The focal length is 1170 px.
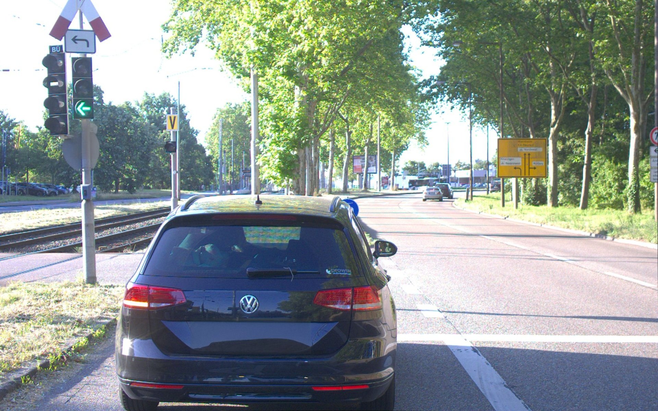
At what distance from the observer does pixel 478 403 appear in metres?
8.36

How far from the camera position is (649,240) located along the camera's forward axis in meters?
33.6

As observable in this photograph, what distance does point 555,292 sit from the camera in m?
17.1

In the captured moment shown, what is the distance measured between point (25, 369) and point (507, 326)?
5746 millimetres

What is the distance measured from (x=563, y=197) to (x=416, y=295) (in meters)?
57.4

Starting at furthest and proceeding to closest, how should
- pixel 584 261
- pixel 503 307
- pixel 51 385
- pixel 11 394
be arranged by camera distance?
1. pixel 584 261
2. pixel 503 307
3. pixel 51 385
4. pixel 11 394

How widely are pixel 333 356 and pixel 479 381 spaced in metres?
2.89

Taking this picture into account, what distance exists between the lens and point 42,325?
1137 cm

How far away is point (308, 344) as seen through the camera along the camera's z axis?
21.7ft

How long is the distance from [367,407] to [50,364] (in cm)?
355

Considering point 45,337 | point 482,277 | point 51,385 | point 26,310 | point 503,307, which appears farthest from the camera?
point 482,277

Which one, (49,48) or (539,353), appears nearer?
(539,353)

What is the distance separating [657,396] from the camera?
877cm

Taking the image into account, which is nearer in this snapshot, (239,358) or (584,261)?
(239,358)

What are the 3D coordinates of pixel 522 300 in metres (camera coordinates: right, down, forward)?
(2.65, 1.33, 15.88)

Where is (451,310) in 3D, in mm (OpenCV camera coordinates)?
(1534, 1335, 14498)

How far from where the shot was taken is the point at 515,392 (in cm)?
891

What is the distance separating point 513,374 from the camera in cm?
958

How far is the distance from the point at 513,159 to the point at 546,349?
57.0m

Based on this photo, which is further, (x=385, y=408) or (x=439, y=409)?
(x=439, y=409)

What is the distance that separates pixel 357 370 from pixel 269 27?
34.9 metres

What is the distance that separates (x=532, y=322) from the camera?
13.3m

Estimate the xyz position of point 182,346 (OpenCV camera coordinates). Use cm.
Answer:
(-82, 82, 669)
